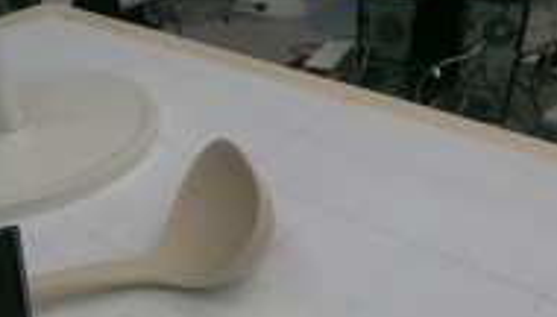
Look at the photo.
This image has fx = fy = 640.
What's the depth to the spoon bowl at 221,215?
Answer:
Approximately 32.2 cm.
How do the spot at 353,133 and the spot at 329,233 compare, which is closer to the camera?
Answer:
The spot at 329,233.
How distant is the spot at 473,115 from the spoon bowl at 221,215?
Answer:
Approximately 162.2 cm.
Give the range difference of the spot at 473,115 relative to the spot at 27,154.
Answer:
Approximately 140.0 cm.
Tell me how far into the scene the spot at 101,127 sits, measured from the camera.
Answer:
Approximately 46.0 cm.
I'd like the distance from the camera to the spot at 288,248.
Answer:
Approximately 35.2 cm.
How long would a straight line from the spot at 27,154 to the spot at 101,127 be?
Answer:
Approximately 5.5 cm.
